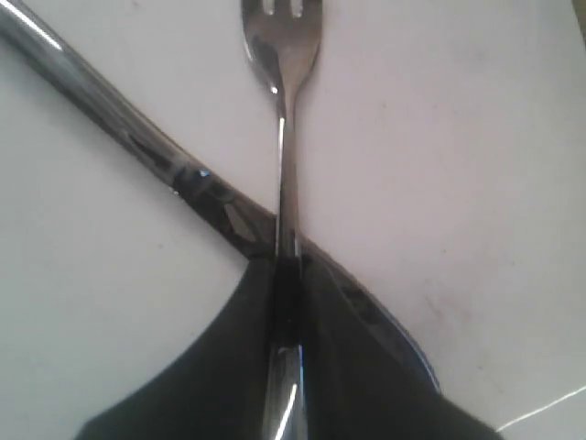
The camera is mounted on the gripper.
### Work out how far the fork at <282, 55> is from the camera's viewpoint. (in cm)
12.5 cm

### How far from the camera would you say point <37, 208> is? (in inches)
4.6 in

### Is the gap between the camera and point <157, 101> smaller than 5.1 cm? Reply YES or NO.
NO

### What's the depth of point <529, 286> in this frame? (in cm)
14.3 cm

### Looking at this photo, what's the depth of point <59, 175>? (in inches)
4.6 in

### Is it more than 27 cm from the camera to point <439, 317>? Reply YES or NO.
NO

